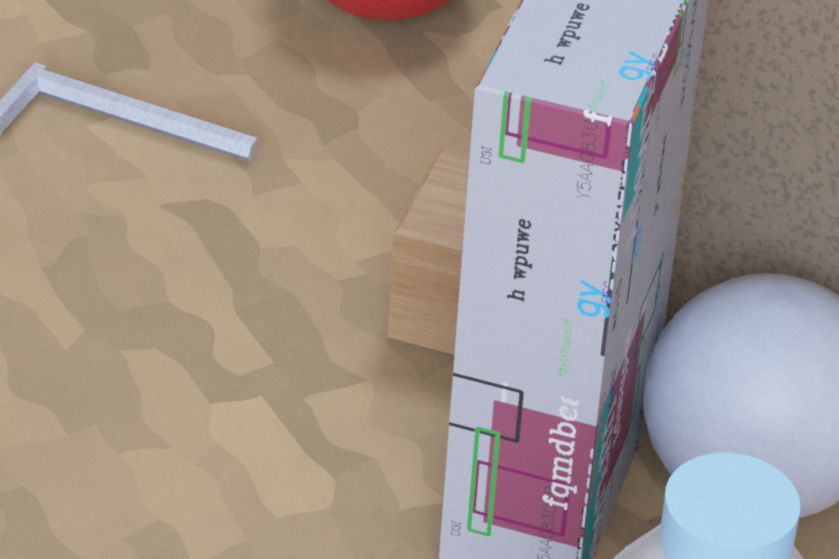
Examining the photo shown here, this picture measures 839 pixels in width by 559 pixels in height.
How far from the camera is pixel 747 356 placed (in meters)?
0.818

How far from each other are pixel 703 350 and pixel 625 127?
0.114 m

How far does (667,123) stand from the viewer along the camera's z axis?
2.560 ft

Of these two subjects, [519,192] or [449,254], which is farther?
[449,254]

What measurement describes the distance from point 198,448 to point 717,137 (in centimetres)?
16.6

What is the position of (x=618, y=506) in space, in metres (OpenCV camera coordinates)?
(0.054, 0.062, 0.861)

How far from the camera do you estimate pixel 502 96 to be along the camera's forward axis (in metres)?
0.733

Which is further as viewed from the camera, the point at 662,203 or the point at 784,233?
the point at 784,233

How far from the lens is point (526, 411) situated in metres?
0.793

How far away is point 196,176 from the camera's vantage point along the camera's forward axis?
95.9cm

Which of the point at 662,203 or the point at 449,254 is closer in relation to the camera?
the point at 662,203

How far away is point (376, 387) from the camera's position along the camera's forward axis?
892 mm

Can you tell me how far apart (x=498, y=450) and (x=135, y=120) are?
0.721ft

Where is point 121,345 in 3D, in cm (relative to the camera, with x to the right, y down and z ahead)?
(-8.5, 1.9, 90.0)

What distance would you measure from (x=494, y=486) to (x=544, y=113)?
0.405ft

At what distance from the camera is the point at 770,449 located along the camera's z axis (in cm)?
81.7

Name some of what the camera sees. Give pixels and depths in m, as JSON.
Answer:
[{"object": "ball", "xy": [752, 381], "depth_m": 0.816}]

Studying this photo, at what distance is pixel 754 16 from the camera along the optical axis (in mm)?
831
